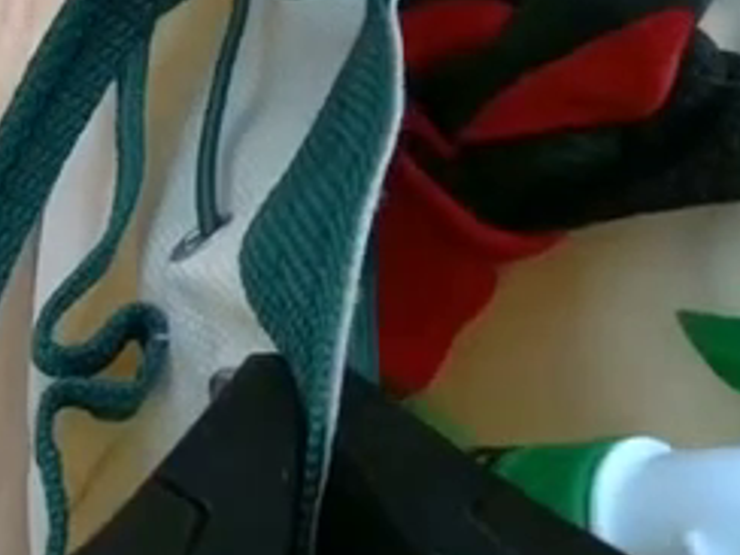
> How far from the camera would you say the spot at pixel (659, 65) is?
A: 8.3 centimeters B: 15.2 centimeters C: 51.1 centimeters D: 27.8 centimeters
B: 15.2 centimeters
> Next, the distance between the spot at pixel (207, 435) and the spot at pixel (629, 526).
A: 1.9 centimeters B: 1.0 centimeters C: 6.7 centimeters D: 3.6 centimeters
C: 6.7 centimeters
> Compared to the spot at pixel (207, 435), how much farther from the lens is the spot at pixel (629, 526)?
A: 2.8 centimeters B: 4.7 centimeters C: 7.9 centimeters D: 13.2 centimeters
B: 4.7 centimeters
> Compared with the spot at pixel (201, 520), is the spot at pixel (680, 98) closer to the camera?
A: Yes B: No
B: No
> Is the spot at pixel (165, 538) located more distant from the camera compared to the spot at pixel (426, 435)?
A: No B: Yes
A: No
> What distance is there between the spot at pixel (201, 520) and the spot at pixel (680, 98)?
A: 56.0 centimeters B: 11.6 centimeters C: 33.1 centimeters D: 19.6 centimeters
B: 11.6 centimeters
